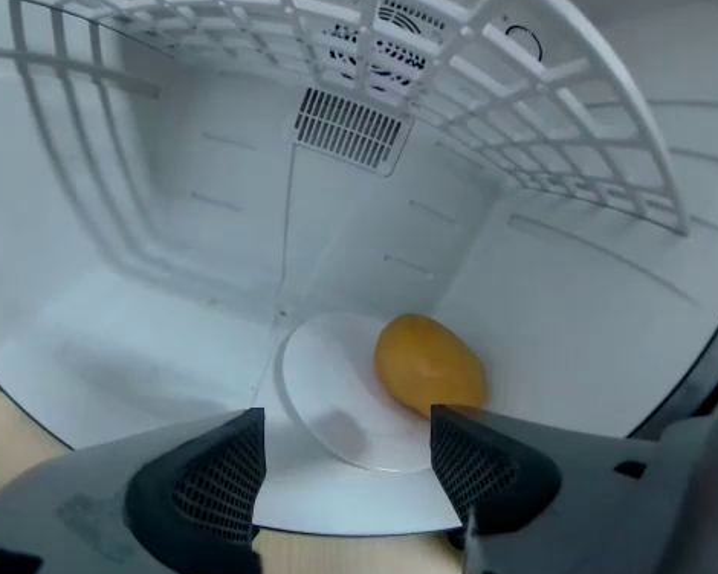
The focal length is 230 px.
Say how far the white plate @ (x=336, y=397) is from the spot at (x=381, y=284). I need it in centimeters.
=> ~11.8 cm
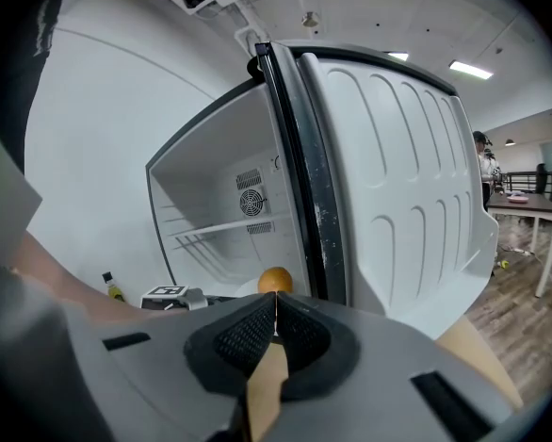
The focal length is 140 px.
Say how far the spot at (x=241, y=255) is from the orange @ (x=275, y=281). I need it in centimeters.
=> ~23.9 cm
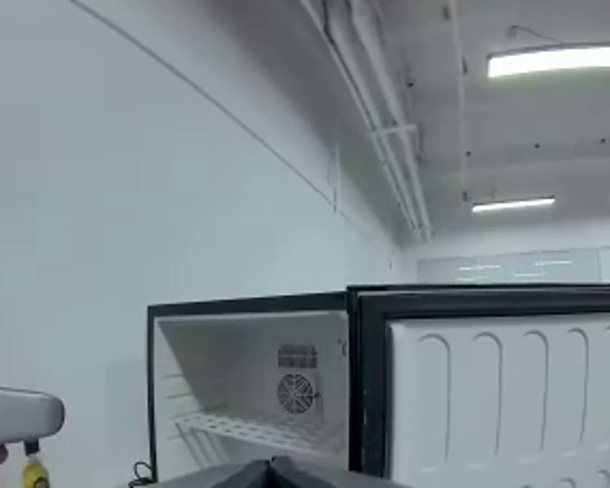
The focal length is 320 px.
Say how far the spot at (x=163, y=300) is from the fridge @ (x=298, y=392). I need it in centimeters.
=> ~52.8 cm
